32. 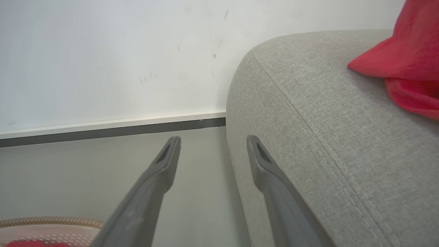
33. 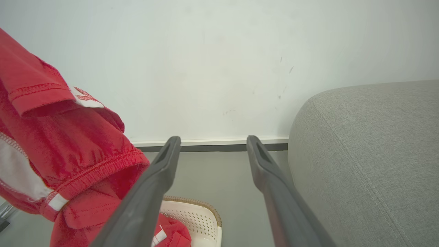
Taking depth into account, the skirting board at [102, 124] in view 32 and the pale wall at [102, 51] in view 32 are 0.243 m apart.
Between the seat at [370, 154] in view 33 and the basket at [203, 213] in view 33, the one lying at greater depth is the basket.
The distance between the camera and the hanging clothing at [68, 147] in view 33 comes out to 0.170 m.
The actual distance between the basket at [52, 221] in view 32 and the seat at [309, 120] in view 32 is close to 0.393 m.
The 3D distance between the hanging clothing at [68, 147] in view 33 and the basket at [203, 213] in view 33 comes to 0.347 m.
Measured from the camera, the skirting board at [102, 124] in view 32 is 0.539 m away.
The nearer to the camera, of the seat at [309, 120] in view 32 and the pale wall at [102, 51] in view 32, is the seat.
